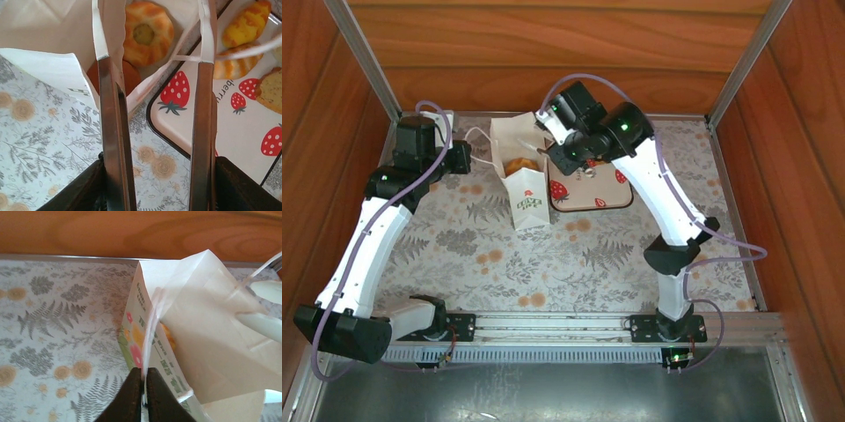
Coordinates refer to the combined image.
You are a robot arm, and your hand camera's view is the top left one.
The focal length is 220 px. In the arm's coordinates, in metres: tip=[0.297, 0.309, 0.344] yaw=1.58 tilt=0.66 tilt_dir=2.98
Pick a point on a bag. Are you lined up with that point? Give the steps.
Bag: pixel (40, 6)
Going straight down, the gripper lands at: (137, 142)
Offset right in the image ≈ -0.093 m
Offset up in the image ≈ 0.128 m
Image right, in the arm's axes = (cos(yaw), sin(yaw)) = (cos(1.58), sin(1.58)) = (-0.009, 1.000)
Image up, in the arm's axes = (-sin(yaw), cos(yaw)) = (-1.000, -0.009)
Move = offset right × image right + offset up × image up = -0.093 × (-0.009, 1.000) + 0.128 × (-1.000, -0.009) = (-0.127, -0.094) m
Target = tip + move = (0.297, 0.309) + (-0.127, -0.094) = (0.170, 0.215) m
Length of the move = √((-0.127)² + (-0.094)²) = 0.158 m
Lined up (within 0.02 m)? 0.158 ≥ 0.02, so no
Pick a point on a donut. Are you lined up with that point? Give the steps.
Donut: pixel (146, 31)
Going straight down, the gripper lands at: (137, 142)
Offset right in the image ≈ 0.014 m
Offset up in the image ≈ 0.182 m
Image right, in the arm's axes = (cos(yaw), sin(yaw)) = (cos(1.58), sin(1.58)) = (-0.009, 1.000)
Image up, in the arm's axes = (-sin(yaw), cos(yaw)) = (-1.000, -0.009)
Move = offset right × image right + offset up × image up = 0.014 × (-0.009, 1.000) + 0.182 × (-1.000, -0.009) = (-0.182, 0.012) m
Target = tip + move = (0.297, 0.309) + (-0.182, 0.012) = (0.115, 0.321) m
Length of the move = √((-0.182)² + 0.012²) = 0.182 m
Lined up (within 0.02 m)? 0.182 ≥ 0.02, so no
